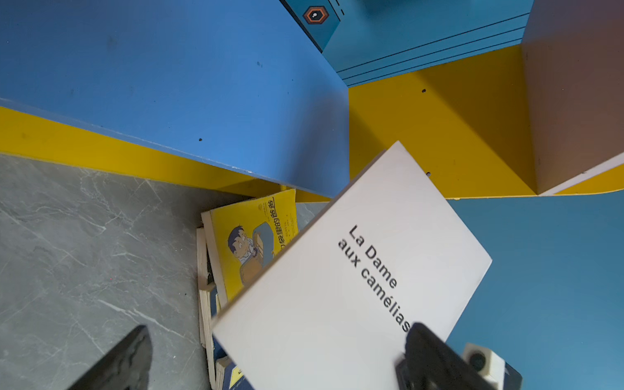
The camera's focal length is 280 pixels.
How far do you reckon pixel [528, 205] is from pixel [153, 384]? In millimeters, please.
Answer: Roughly 835 millimeters.
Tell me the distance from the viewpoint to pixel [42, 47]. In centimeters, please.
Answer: Roughly 11.9 centimeters from the viewpoint.
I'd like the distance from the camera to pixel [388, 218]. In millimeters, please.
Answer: Roughly 250 millimeters from the viewpoint.
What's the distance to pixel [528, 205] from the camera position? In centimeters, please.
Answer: 73.1 centimeters, roughly.
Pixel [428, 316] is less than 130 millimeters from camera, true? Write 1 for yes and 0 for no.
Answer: 0
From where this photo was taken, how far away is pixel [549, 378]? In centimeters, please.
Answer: I'd say 68.1 centimeters.
